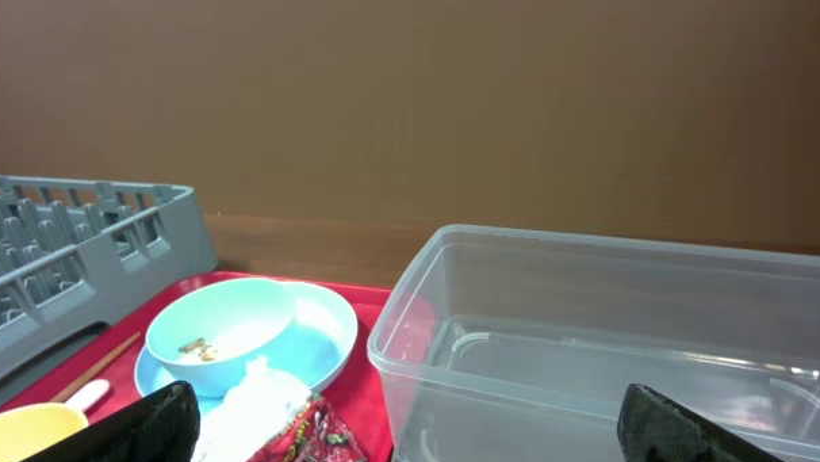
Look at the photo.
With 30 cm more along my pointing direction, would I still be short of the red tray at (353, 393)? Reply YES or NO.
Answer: NO
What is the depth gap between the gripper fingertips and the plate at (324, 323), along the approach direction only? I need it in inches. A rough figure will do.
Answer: about 11 in
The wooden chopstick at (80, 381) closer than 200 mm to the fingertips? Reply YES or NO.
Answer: NO
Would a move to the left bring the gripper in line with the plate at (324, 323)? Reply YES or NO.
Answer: YES
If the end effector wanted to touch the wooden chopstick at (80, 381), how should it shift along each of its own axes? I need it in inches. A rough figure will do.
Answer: left 11 in, down 7 in, forward 8 in
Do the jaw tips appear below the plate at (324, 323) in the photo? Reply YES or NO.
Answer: YES
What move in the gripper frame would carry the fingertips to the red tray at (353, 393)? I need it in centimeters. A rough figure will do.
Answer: left 4 cm, down 18 cm, forward 19 cm
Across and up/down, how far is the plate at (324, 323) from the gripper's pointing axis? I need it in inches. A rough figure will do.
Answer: left 3 in, down 7 in
